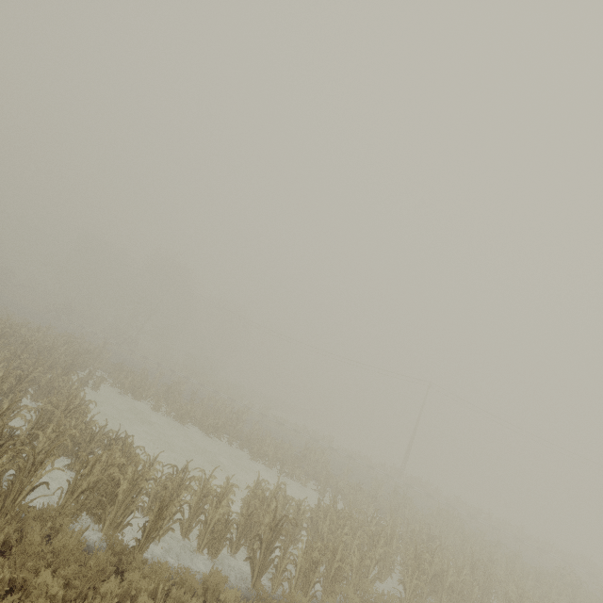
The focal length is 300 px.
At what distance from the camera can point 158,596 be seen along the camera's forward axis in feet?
19.7

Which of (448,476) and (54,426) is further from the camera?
(448,476)

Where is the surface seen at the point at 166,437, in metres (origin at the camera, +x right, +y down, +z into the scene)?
(-7.94, 7.99, 17.70)

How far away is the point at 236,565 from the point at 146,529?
351 centimetres

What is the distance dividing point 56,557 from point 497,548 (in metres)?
22.2

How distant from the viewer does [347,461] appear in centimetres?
3262

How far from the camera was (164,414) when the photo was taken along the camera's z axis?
20125 millimetres

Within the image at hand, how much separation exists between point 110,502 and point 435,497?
1340 inches

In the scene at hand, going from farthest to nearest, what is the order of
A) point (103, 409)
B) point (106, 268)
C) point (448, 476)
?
point (448, 476) > point (106, 268) > point (103, 409)

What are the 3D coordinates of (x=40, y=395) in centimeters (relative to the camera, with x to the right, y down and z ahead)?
(-1136, 407, 1310)

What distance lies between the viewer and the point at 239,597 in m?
7.16

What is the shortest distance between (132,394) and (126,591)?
1751cm

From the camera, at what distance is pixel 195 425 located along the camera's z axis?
2042cm

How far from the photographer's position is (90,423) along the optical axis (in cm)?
1052

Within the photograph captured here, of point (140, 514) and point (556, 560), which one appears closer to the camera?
point (140, 514)

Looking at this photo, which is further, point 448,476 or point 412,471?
point 448,476

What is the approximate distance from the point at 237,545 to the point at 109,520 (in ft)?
12.3

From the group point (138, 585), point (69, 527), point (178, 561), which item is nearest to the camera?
point (138, 585)

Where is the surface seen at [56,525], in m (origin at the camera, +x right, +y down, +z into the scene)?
(-5.24, 4.78, 6.44)
